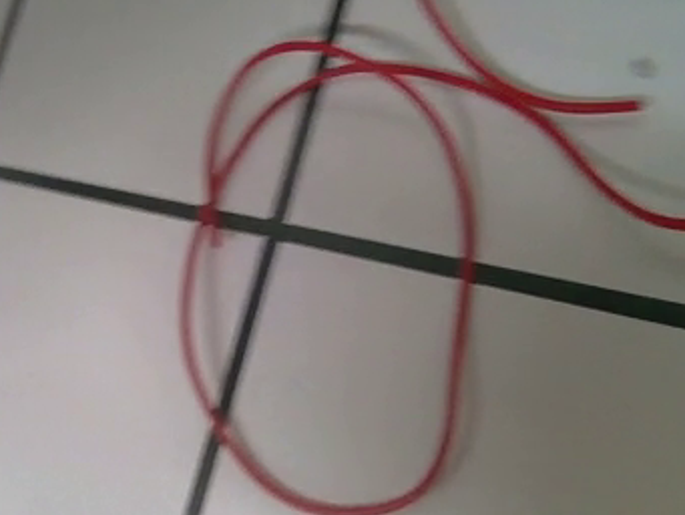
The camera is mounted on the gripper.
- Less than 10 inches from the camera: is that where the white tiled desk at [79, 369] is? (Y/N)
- Y
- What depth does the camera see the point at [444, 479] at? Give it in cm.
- roughly 14.1 centimetres
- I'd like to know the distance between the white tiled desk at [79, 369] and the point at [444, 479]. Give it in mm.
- roughly 87 millimetres
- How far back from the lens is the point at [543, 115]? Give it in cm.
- roughly 14.9 centimetres
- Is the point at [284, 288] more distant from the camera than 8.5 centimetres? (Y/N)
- Y
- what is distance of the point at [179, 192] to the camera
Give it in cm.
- roughly 17.7 centimetres
